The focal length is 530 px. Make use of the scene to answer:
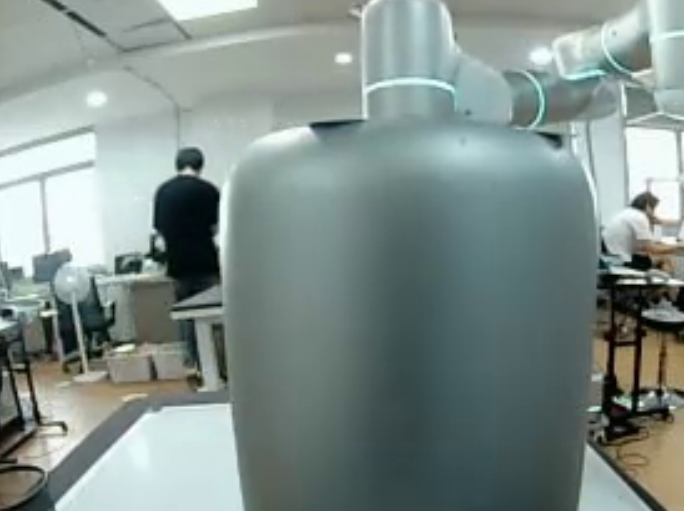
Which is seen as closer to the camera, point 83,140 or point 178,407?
point 178,407

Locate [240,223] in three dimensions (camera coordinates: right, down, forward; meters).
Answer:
(-0.014, -0.005, 0.075)

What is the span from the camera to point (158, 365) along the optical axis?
3820 mm

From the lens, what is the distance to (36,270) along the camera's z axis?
5.350 metres

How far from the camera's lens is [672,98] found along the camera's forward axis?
48.6cm

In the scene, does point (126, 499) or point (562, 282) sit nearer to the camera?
point (562, 282)

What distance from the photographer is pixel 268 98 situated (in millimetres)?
5372

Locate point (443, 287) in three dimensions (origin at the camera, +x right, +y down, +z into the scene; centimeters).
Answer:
(1.2, 0.4, 6.3)

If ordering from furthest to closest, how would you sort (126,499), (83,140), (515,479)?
1. (83,140)
2. (126,499)
3. (515,479)

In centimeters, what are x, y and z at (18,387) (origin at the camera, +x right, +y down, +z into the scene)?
(-266.5, 92.9, 361.6)

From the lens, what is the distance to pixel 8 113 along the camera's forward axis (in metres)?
4.298

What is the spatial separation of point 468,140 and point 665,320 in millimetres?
2778

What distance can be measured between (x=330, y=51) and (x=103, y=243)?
3230 millimetres

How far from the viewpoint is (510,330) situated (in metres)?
0.064

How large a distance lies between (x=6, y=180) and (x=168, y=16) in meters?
3.799

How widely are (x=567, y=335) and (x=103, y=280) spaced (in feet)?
17.099

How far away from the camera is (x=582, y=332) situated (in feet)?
0.230

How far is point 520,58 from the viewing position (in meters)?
4.629

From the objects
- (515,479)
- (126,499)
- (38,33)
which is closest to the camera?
(515,479)

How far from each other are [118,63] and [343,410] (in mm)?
4539

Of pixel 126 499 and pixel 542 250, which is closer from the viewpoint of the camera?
pixel 542 250

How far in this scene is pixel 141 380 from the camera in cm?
382.8

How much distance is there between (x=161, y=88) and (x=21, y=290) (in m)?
2.799
